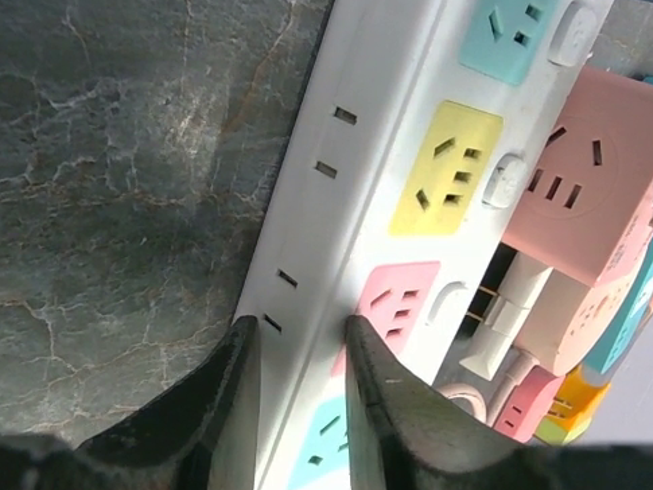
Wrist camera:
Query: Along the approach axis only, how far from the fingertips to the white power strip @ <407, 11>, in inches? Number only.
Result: 1.3
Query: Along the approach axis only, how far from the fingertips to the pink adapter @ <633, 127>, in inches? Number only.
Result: 2.0
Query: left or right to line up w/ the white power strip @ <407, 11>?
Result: right
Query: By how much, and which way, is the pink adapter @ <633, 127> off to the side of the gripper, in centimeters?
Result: 9.4 right
